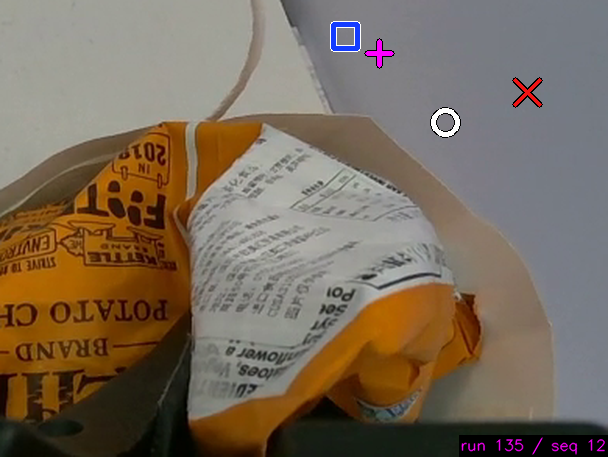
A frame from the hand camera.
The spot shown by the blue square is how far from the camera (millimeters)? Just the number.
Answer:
561
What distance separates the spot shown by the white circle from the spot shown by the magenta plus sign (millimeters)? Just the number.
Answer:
91
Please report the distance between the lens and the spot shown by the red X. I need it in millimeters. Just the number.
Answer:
423
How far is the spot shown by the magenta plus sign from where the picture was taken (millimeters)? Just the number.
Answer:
531
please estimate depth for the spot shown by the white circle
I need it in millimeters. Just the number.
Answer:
488
